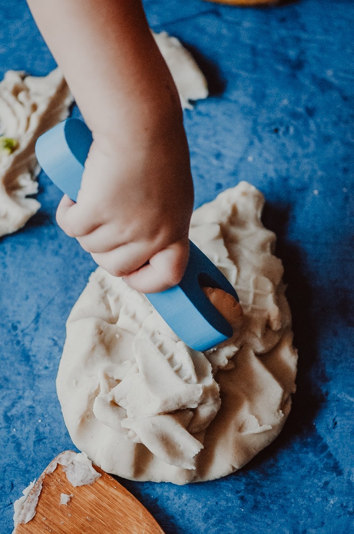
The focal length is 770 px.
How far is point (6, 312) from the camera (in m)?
0.518
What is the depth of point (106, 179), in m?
0.329
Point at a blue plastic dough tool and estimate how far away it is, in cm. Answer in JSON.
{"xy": [199, 269], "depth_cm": 41.4}
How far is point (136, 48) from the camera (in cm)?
31.5
